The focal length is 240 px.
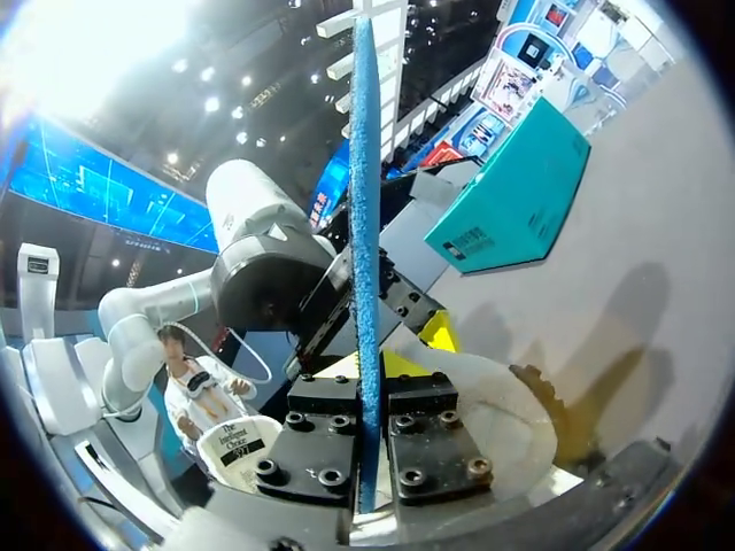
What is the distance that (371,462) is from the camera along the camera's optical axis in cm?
7.0

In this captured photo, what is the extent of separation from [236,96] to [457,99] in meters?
6.69

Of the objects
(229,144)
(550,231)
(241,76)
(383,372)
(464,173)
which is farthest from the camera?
(229,144)

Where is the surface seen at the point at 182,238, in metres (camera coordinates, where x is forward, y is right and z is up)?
(4.572, -4.634, 0.649)

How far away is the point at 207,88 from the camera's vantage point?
299.7 cm

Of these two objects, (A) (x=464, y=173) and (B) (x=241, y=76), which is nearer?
(A) (x=464, y=173)

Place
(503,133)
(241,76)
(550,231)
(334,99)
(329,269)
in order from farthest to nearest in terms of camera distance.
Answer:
1. (503,133)
2. (334,99)
3. (241,76)
4. (550,231)
5. (329,269)

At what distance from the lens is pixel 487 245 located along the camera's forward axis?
375mm

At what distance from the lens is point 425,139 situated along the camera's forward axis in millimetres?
6880

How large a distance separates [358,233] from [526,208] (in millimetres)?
299

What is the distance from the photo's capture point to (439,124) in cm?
675.6

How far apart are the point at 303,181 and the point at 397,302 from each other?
7068 millimetres

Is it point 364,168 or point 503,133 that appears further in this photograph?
point 503,133

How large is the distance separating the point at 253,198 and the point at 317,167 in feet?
22.98

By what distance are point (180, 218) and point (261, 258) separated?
611.5 cm

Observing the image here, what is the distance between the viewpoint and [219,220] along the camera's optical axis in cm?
22.5

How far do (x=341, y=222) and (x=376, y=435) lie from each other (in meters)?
2.68

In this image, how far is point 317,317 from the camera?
179 millimetres

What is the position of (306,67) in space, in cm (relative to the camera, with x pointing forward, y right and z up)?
(402.8, -151.4, 449.5)

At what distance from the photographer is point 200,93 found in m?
2.96

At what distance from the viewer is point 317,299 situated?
177 millimetres

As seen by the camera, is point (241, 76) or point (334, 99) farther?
point (334, 99)

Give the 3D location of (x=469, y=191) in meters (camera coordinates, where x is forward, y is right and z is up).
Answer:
(0.295, 0.127, 0.098)
